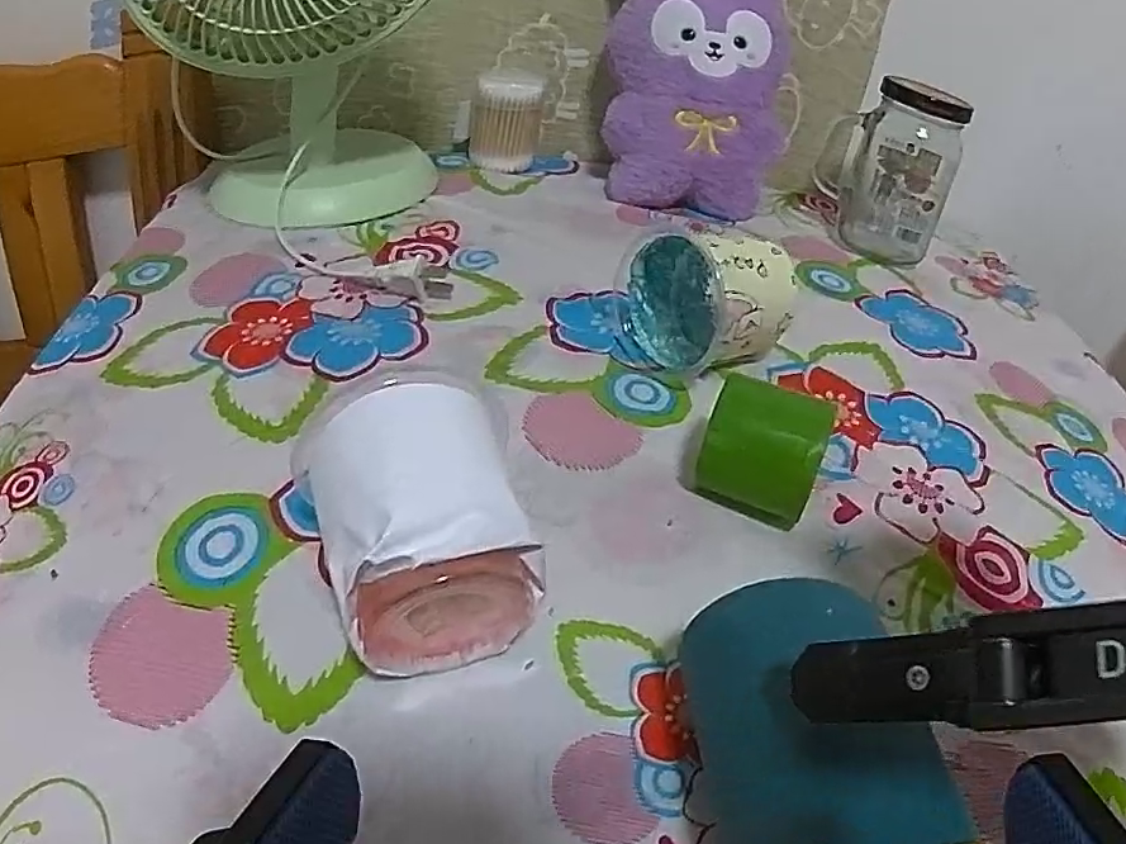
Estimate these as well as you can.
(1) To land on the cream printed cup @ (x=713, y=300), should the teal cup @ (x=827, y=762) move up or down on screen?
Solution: up
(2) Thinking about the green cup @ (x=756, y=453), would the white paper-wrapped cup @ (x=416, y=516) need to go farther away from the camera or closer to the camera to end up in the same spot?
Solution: farther
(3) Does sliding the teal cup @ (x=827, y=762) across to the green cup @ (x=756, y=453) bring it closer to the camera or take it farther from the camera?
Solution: farther
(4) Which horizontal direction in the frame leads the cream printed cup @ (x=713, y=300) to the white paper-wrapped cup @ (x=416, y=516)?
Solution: left
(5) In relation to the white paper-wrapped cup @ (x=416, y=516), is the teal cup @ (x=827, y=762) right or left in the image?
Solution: right
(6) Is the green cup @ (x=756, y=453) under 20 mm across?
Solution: nope
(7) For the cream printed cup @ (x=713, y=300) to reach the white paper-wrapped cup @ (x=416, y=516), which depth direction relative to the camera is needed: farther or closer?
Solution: closer
